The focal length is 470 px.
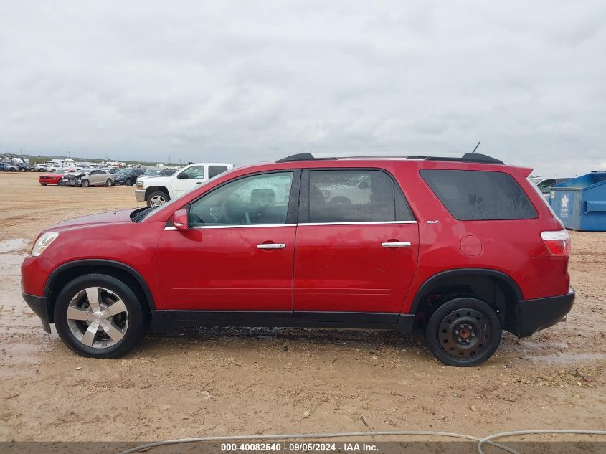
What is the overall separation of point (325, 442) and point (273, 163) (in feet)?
7.60

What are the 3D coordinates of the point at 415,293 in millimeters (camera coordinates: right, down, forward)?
(931, 552, 3924)

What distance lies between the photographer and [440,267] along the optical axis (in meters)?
3.87

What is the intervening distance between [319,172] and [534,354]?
267cm

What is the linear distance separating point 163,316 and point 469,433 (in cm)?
258

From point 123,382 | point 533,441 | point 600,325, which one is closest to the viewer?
point 533,441

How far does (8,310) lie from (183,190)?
1133 cm

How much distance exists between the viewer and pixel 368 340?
4.78 m

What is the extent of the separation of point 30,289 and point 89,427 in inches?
63.9

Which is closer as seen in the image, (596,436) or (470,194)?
(596,436)

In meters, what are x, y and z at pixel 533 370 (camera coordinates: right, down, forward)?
(2.00, 1.24, 4.11)

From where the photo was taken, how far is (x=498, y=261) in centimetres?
387

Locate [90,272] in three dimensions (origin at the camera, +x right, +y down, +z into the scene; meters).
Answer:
(-1.87, 0.40, 4.17)

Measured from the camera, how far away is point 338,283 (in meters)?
3.94

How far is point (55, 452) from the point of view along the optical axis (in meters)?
2.84

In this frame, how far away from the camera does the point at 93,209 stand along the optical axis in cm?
1761

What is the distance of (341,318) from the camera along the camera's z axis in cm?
403

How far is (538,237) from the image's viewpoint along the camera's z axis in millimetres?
3914

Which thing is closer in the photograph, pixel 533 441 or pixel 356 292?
pixel 533 441

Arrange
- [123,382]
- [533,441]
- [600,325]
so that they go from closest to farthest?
[533,441]
[123,382]
[600,325]

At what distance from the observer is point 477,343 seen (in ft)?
13.3

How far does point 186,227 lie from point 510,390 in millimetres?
2901

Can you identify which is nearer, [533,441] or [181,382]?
[533,441]
